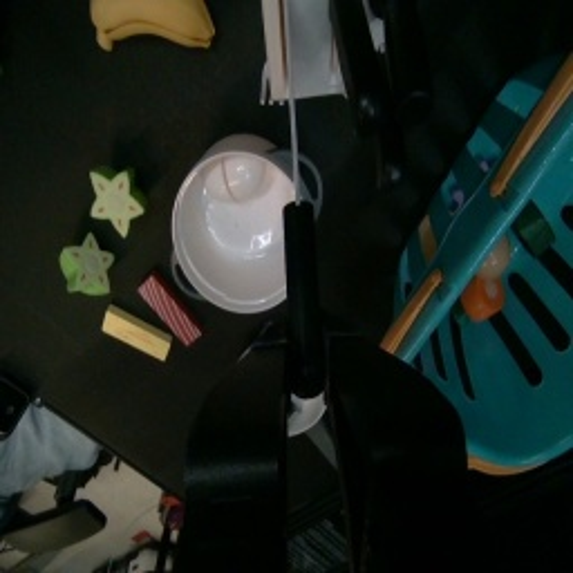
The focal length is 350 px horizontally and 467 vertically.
Question: Please tell me the depth of the white bowl at <229, 224> as seen from the camera. Round it.
Answer: Around 34cm.

Question: Depth to the surface at <401, 231>, please. Round it.
Answer: Looks like 35cm.

Question: The surface at <457, 262> or the surface at <39, 202>: which one is nearer the camera?
Answer: I'd say the surface at <457, 262>.

Question: Between the surface at <477, 262> and the surface at <238, 92>, which is nearer the lens?
Answer: It's the surface at <477, 262>.

Question: From where this photo was taken, how far away is the surface at <502, 377>? Round it.
Answer: 34cm from the camera.

